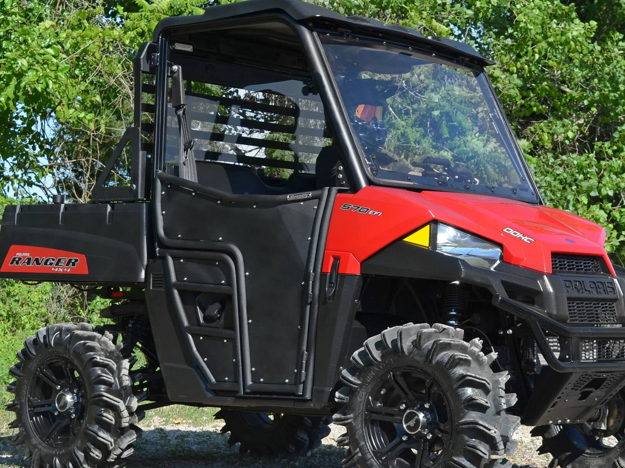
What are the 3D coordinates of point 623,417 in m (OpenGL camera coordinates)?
(1.94, -1.14, -6.17)

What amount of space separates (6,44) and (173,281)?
7279mm

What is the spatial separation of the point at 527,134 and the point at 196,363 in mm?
10364

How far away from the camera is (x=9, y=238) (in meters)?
7.34

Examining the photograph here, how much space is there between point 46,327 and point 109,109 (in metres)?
7.05

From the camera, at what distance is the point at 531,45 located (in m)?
14.7

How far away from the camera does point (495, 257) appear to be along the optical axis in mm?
5238

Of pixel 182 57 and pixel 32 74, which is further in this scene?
pixel 32 74

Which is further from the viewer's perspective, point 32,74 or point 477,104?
point 32,74

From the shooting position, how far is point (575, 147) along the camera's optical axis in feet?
50.8

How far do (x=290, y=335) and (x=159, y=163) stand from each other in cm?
157

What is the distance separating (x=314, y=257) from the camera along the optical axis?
5699 mm

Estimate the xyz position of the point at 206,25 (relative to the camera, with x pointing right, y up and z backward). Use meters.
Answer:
(-0.69, 1.35, -6.51)

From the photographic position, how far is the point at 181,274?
6354 millimetres

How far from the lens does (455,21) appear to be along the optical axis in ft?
49.9

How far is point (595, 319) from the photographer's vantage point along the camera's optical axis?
5.43 metres

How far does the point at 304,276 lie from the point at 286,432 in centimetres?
237

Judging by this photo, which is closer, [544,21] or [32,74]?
[32,74]

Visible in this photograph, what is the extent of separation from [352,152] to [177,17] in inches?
70.9

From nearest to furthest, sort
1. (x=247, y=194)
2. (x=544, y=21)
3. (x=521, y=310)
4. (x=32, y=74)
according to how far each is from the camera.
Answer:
1. (x=521, y=310)
2. (x=247, y=194)
3. (x=32, y=74)
4. (x=544, y=21)

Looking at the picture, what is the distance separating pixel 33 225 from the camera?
7.23 m

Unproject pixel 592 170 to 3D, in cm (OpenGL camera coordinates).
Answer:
(408, 93, -1451)

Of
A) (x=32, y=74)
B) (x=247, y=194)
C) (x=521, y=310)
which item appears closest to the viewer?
(x=521, y=310)
